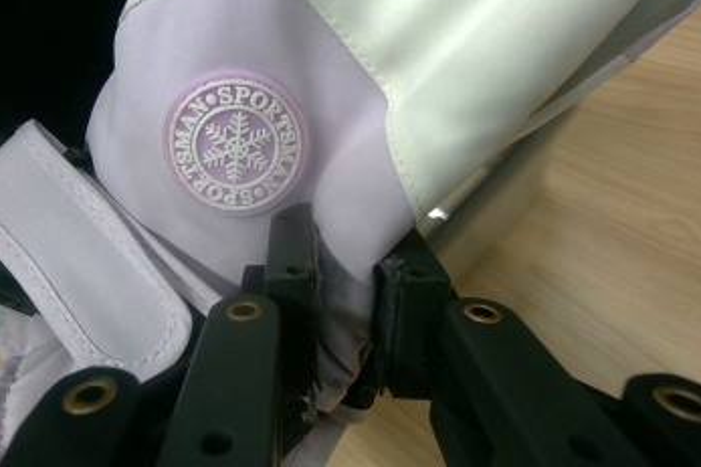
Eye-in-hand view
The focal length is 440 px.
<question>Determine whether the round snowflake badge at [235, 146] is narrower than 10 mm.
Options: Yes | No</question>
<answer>No</answer>
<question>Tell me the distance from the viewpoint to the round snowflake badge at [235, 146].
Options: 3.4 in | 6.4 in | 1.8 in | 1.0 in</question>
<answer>3.4 in</answer>
